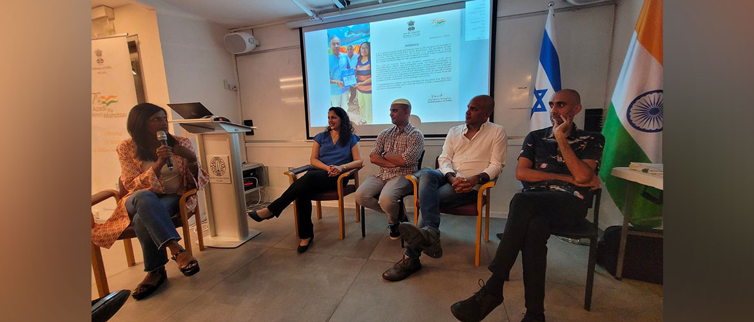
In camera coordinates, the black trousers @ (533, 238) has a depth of 1.47 metres.
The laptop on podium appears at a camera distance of 1.64 metres.
